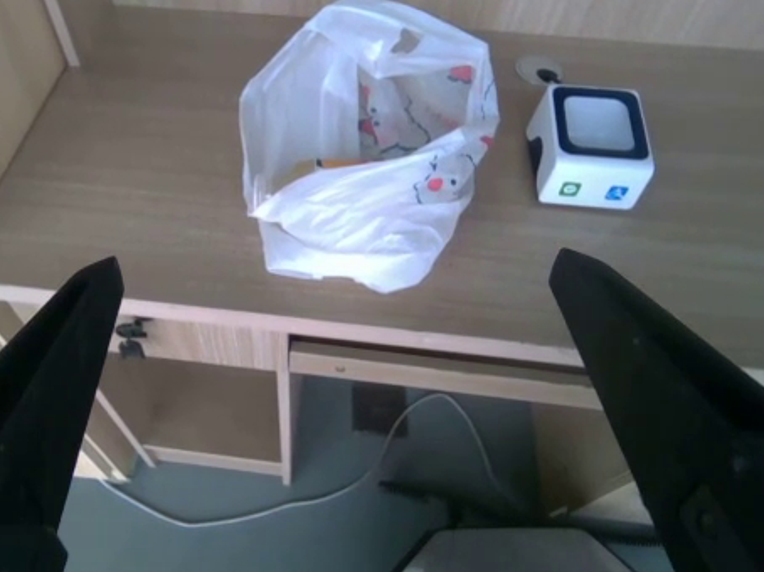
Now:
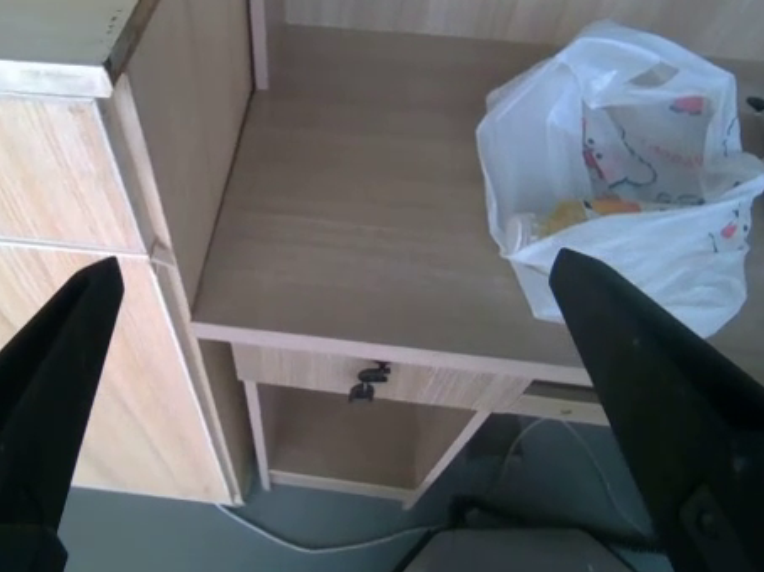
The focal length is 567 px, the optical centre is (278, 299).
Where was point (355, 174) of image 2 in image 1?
[141, 143]
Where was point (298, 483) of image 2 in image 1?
[181, 459]
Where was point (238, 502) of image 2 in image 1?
[118, 477]
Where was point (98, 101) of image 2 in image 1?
out of view
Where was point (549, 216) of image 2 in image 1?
[285, 174]
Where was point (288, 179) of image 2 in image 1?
[76, 149]
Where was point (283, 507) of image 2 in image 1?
[167, 483]
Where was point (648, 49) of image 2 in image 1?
[393, 17]
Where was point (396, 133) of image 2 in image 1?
[192, 106]
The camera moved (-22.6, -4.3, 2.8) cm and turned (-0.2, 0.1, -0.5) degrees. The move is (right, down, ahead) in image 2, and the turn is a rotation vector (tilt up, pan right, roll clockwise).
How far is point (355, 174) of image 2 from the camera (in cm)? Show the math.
Match in image 1: (141, 143)
Lens distortion: small
Without the rotation = (141, 143) rotated by (0.2, -0.1, 0.5) degrees = (141, 140)
Disparity in x = 141 - 355 = -214 px
Pixels from centre = 141 - 278 = -137 px
Depth = (focal length * move right - pixels from centre * move ahead) / disparity = (567 * (-22.6) - (-137) * 2.8) / (-214) = (-12814.2 - (-383.6)) / (-214) = -12430.6 / (-214) = 58.1 cm
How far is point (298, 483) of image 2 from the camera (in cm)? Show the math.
Match in image 1: (181, 459)
Lens distortion: small
Without the rotation = (181, 459) rotated by (0.2, -0.1, 0.5) degrees = (179, 456)
Disparity in x = 179 - 298 = -119 px
Pixels from centre = 179 - 278 = -99 px
Depth = (focal length * move right - pixels from centre * move ahead) / disparity = (567 * (-22.6) - (-99) * 2.8) / (-119) = (-12814.2 - (-277.2)) / (-119) = -12537 / (-119) = 105.4 cm
